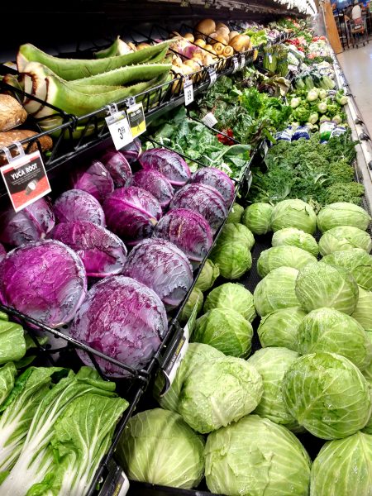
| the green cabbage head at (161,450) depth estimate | 42in. |
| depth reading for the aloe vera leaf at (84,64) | 51in. |
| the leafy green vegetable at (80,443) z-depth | 33in. |
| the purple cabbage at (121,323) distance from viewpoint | 38in. |
